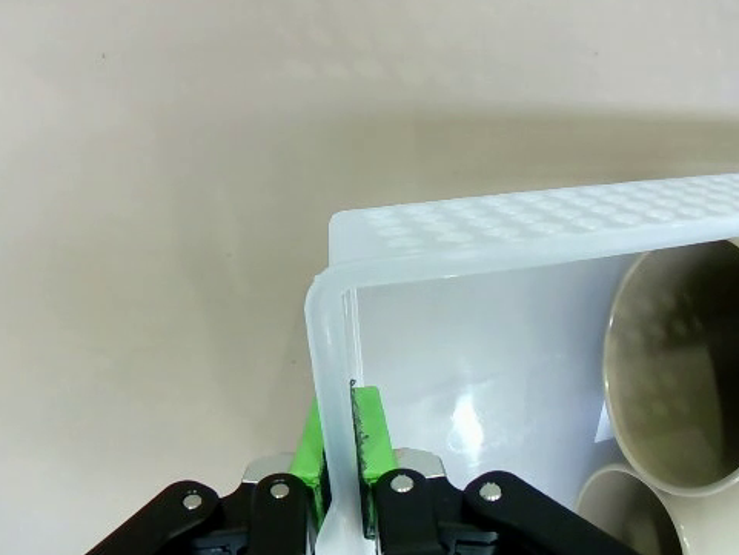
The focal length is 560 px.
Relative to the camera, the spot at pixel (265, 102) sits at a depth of 19 centimetres.
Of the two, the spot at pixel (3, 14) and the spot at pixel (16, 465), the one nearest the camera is the spot at pixel (3, 14).
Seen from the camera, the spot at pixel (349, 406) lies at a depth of 11 centimetres.
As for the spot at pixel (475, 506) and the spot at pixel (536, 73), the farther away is the spot at pixel (536, 73).
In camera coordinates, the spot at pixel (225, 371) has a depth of 23 centimetres.
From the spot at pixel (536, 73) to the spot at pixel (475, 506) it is 15 centimetres.
